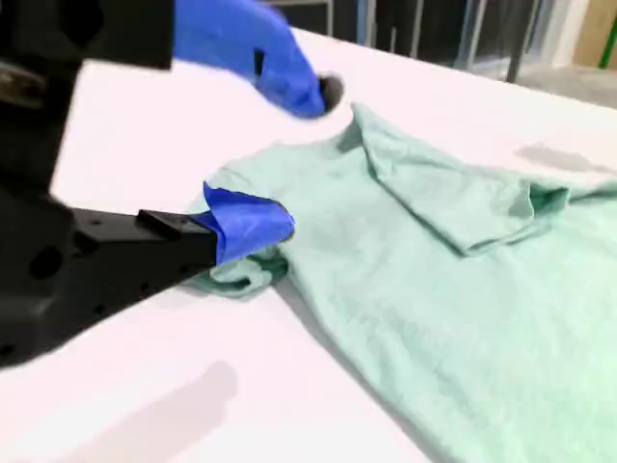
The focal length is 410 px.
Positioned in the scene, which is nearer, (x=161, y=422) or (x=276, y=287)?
(x=161, y=422)

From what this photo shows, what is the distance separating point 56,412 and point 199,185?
165mm

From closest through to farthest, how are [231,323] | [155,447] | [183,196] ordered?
[155,447] < [231,323] < [183,196]

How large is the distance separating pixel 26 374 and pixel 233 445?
7.7cm

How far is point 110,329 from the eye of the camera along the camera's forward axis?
162mm

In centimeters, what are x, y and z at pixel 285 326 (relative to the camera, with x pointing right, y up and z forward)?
(-1.8, -4.6, 16.9)

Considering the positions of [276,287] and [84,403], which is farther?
[276,287]

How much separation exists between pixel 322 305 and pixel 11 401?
10.7 centimetres

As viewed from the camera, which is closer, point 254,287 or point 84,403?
point 84,403

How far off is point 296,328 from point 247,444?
0.166ft

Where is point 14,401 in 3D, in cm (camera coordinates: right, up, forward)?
(-9.9, -6.2, 13.4)

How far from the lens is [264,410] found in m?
0.137

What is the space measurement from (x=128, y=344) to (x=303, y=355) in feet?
0.213

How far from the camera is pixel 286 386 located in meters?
0.145

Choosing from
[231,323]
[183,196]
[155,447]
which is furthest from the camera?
[183,196]

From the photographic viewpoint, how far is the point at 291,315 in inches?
6.88

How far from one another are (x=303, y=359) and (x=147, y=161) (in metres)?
0.210

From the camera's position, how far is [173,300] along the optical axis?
17.8cm

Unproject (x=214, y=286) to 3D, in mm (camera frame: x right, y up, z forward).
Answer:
(-50, -30, 181)

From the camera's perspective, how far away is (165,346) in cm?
15.7

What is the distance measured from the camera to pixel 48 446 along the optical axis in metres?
0.123

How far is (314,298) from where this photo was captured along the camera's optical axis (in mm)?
174

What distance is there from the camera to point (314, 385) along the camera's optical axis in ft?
0.480
